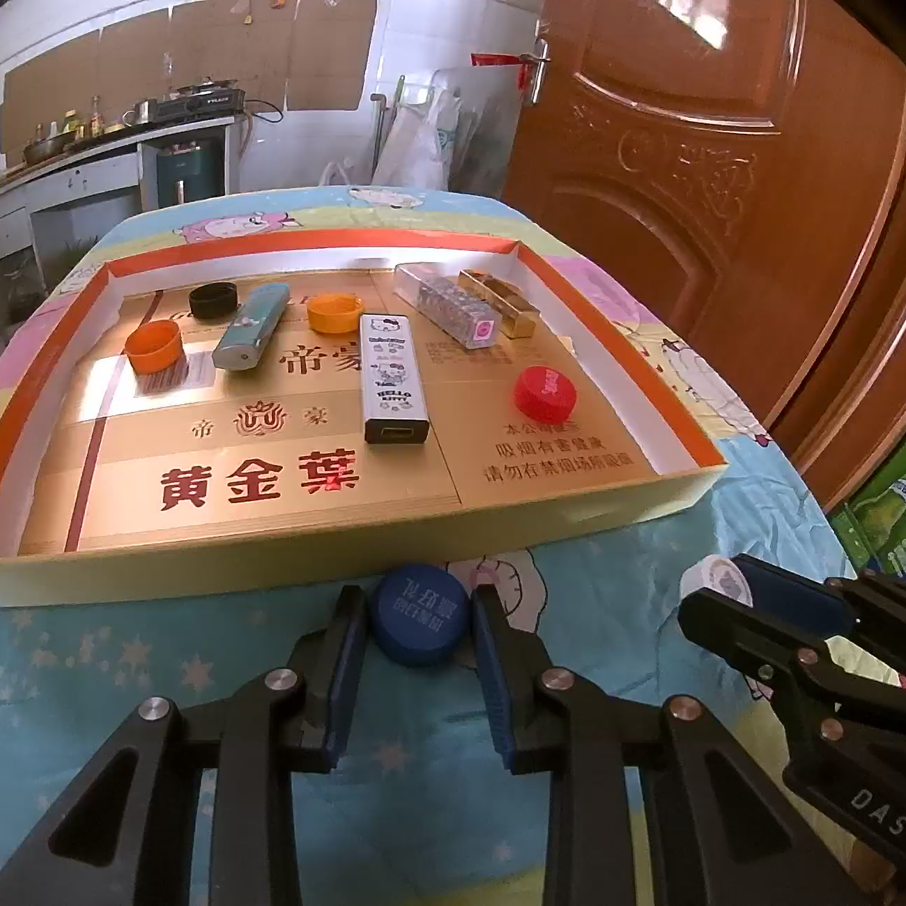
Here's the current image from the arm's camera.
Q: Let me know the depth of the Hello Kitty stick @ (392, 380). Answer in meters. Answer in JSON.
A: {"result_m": 0.172}
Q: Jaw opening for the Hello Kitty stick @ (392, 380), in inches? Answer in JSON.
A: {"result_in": 0.9}
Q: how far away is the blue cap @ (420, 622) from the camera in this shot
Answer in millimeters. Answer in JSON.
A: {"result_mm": 113}
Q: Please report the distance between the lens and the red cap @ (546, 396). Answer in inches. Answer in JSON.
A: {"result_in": 7.3}
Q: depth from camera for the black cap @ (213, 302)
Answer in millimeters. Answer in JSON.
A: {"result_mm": 205}
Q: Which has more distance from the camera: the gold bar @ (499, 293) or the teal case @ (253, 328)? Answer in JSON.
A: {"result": "gold bar"}
